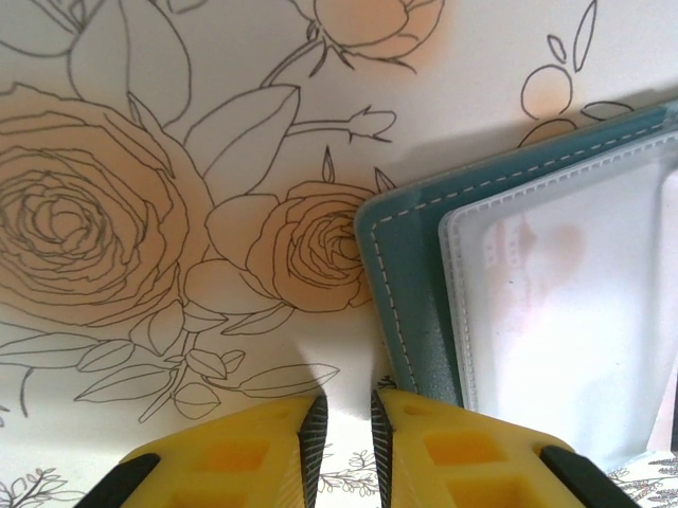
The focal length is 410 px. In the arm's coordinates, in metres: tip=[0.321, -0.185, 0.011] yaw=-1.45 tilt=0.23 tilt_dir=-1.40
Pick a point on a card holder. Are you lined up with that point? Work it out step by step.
Card holder: at (561, 264)
Where the gripper would land: (350, 405)
Offset right in the image ≈ 0.040 m
Offset up in the image ≈ 0.034 m
Image right, in the arm's axes = (cos(yaw), sin(yaw)) = (cos(-1.45), sin(-1.45)) = (0.121, -0.993)
Image up, in the arm's axes = (-sin(yaw), cos(yaw)) = (0.993, 0.121)
Move = offset right × image right + offset up × image up = 0.040 × (0.121, -0.993) + 0.034 × (0.993, 0.121) = (0.039, -0.036) m
Target = tip + move = (0.321, -0.185) + (0.039, -0.036) = (0.360, -0.221) m
Length of the move = √(0.039² + (-0.036)²) = 0.053 m
Lined up (within 0.02 m)? 0.053 ≥ 0.02, so no
